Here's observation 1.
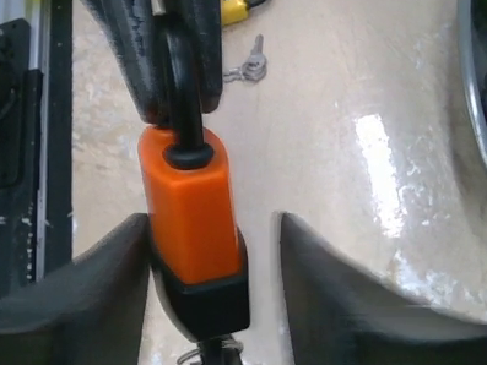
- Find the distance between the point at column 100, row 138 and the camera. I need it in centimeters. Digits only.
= 45.6
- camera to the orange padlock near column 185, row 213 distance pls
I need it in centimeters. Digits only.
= 9.8
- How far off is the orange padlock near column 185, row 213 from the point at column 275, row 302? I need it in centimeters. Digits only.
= 28.6
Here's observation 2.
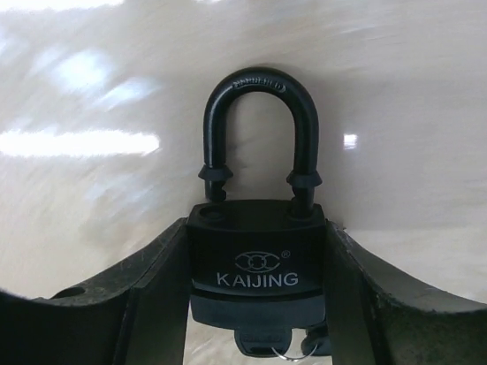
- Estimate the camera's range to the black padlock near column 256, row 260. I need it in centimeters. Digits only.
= 12.8
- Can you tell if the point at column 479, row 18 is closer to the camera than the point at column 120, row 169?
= yes
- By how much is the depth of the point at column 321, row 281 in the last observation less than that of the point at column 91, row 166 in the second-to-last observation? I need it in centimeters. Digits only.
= 31.3
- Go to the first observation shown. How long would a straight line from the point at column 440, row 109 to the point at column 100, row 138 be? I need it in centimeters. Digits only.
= 30.1
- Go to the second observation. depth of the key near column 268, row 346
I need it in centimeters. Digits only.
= 15.1
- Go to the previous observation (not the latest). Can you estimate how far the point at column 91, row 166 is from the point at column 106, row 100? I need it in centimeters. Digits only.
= 7.1
